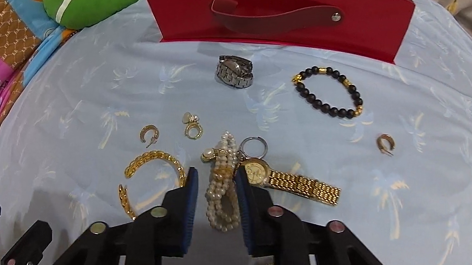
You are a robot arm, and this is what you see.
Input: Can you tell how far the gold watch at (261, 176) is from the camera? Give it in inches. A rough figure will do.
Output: 5 in
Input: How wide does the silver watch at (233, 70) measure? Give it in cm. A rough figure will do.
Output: 4 cm
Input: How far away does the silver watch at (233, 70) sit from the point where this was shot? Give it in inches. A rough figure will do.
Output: 7 in
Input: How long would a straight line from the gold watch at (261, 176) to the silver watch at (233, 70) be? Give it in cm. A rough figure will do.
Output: 10 cm
